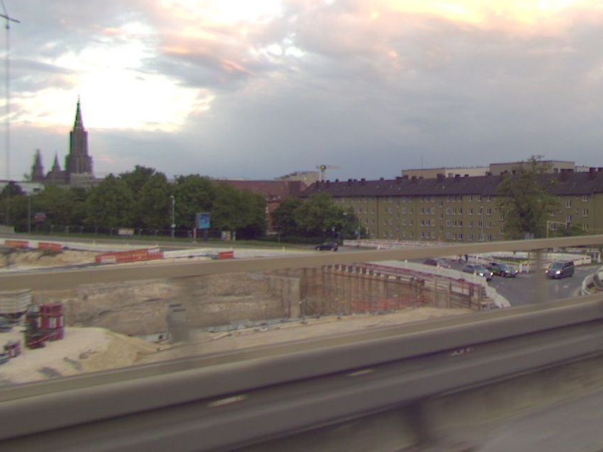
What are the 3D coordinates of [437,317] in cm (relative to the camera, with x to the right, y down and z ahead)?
(1216, 779, 6101)

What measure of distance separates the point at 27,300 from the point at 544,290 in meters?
55.7

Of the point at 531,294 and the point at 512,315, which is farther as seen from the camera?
the point at 531,294

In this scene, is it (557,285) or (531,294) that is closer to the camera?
(531,294)

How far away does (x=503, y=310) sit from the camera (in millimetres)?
53325

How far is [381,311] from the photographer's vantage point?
71.3 metres

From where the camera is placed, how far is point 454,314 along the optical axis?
62887 mm

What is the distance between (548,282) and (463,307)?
15386 mm

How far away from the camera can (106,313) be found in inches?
3333

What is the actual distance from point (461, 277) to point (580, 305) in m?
18.1

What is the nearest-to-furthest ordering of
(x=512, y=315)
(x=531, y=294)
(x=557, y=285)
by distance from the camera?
(x=512, y=315), (x=531, y=294), (x=557, y=285)

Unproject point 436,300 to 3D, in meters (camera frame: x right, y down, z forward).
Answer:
(14.29, 7.56, 72.36)

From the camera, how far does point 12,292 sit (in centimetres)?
6762

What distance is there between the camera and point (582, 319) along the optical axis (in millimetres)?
53598

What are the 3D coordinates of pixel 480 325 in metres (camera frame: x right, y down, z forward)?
(16.33, 8.72, 62.14)

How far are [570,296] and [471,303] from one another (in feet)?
33.0

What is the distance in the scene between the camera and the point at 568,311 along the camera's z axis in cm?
5704

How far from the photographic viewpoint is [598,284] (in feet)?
230

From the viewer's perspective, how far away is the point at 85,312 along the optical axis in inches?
3317

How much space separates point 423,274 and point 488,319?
14.2 m

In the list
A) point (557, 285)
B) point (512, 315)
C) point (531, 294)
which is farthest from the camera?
point (557, 285)

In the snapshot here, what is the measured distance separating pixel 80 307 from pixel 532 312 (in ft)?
170
